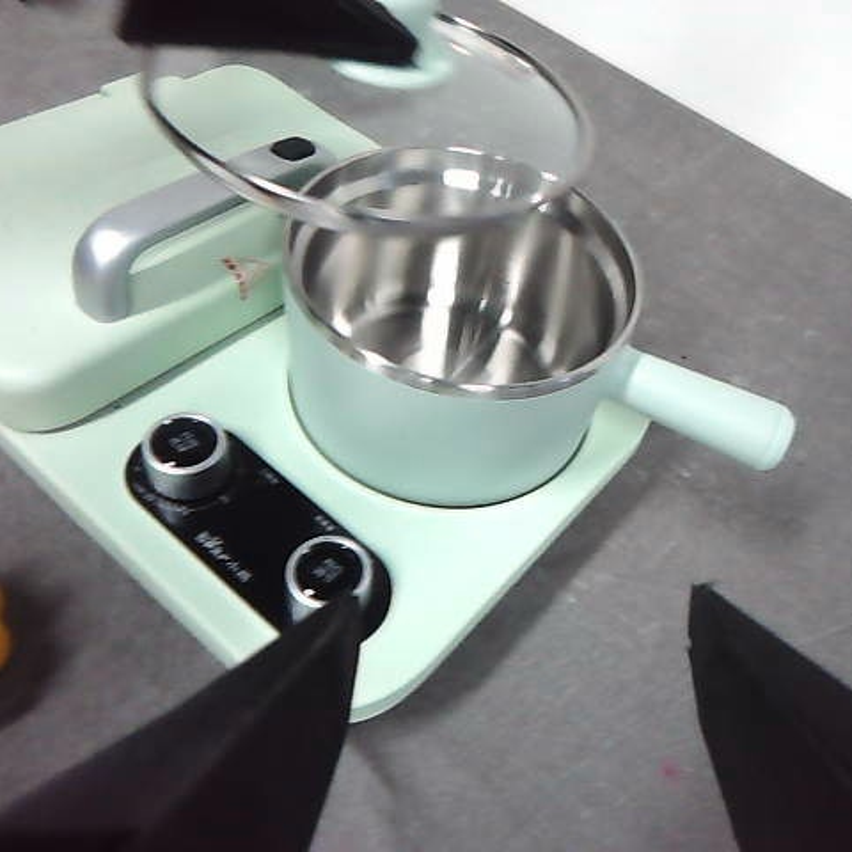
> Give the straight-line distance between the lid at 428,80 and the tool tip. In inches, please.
Roughly 8.5 in.
